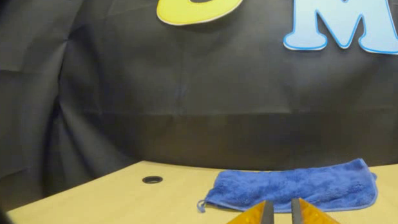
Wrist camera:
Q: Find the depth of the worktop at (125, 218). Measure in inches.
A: 13.5
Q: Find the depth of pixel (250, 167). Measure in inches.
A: 23.8
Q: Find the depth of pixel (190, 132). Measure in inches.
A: 25.8
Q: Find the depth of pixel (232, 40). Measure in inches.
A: 23.1
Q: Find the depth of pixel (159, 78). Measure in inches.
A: 26.3
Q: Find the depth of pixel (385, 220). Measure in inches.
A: 7.8
